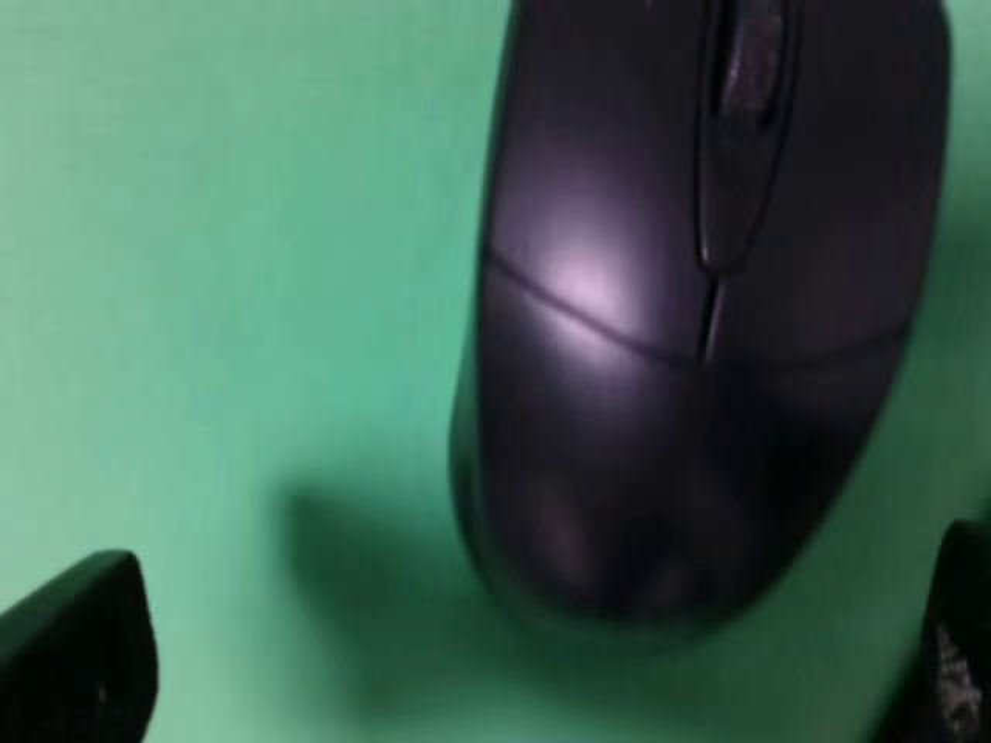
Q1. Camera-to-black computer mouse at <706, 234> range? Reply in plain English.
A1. That's 10.6 centimeters.

